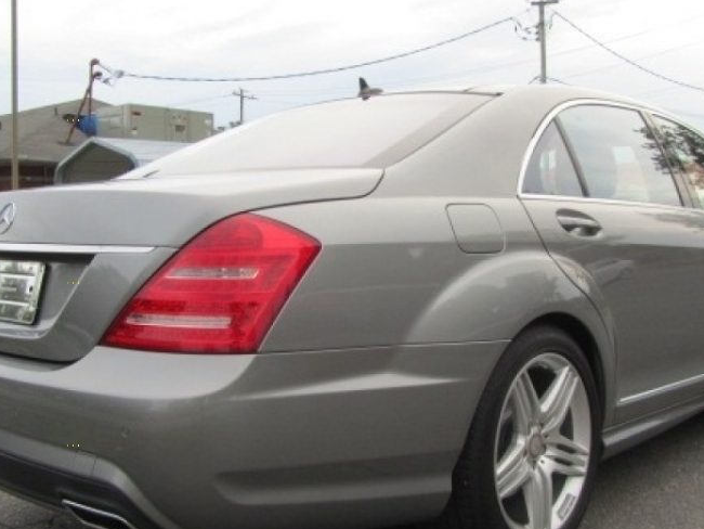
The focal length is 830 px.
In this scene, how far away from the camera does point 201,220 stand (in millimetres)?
2017

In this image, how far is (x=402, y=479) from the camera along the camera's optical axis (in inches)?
83.4

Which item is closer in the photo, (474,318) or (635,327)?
(474,318)

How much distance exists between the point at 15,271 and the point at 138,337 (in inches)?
21.0

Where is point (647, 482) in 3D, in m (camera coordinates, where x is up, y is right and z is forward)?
(-0.88, 1.19, 3.28)

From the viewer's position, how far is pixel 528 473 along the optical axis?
2498mm

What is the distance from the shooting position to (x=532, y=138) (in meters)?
2.81

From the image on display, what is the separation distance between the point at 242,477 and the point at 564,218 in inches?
55.2

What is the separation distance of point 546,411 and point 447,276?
637 mm

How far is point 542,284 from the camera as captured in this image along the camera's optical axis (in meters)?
2.47

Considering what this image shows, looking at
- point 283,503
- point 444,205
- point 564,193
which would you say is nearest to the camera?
point 283,503

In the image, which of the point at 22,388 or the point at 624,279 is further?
the point at 624,279

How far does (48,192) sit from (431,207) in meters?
1.06

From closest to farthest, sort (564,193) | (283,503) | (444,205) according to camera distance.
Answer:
(283,503) → (444,205) → (564,193)

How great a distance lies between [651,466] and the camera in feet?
11.4

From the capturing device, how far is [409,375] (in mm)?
2116

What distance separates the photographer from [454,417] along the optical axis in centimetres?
219

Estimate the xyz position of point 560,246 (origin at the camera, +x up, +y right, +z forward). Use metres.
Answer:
(0.06, 0.67, 2.64)

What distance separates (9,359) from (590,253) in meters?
1.81

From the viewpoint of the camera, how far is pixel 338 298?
2035 millimetres

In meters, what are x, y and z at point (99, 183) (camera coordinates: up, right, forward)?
(0.23, -0.73, 2.44)

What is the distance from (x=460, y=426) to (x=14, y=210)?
1.39 metres

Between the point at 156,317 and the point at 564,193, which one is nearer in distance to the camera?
the point at 156,317
